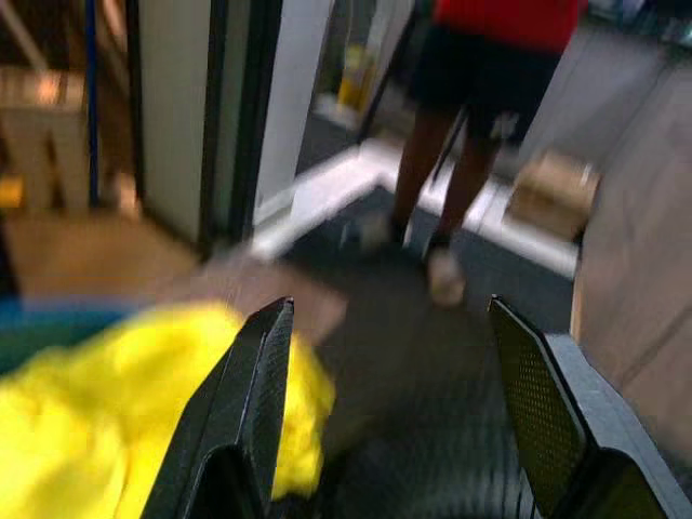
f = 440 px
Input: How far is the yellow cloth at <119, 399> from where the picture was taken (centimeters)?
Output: 33.3
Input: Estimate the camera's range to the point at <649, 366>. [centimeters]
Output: 80.4
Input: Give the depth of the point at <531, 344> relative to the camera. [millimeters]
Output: 87
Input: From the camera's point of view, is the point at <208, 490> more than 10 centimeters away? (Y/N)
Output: N
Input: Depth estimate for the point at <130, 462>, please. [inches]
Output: 10.6
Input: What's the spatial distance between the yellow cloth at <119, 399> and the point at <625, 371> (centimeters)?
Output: 92.9
